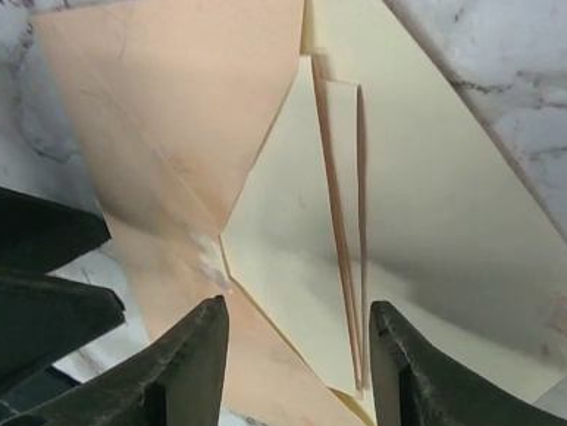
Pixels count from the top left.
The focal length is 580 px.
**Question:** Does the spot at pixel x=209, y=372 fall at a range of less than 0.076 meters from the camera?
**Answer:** Nope.

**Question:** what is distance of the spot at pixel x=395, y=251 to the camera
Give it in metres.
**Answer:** 0.154

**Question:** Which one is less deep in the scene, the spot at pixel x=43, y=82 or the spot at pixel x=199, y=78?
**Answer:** spot at pixel x=199, y=78

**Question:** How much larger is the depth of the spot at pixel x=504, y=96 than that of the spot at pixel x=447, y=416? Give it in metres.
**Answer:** 0.047

